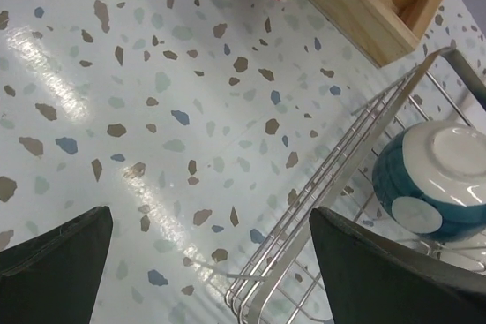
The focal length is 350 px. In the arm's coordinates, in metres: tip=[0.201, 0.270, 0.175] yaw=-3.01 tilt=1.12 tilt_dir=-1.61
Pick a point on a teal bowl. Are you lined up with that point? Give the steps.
Teal bowl: pixel (435, 181)
Spot straight below the gripper: (147, 231)
Offset right in the picture ≈ 0.220 m
Offset up in the picture ≈ 0.041 m
Picture right, in the arm's axes = (cos(yaw), sin(yaw)) = (cos(-3.01), sin(-3.01)) = (-0.991, -0.131)
Picture up, in the arm's axes = (-sin(yaw), cos(yaw)) = (0.131, -0.991)
Move = offset right × picture right + offset up × picture up = 0.220 × (-0.991, -0.131) + 0.041 × (0.131, -0.991) = (-0.213, -0.069) m
Target = tip + move = (0.201, 0.270) + (-0.213, -0.069) = (-0.012, 0.201) m
Length of the move = √((-0.213)² + (-0.069)²) = 0.224 m
Lined up (within 0.02 m)? 0.224 ≥ 0.02, so no
